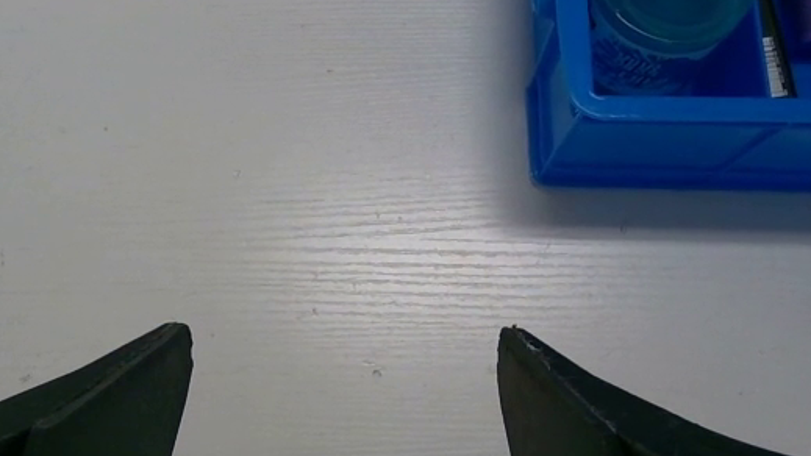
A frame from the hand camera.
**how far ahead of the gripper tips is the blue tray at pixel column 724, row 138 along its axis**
11.9 centimeters

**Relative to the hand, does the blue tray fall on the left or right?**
right

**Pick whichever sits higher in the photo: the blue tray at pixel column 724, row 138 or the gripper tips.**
the blue tray at pixel column 724, row 138

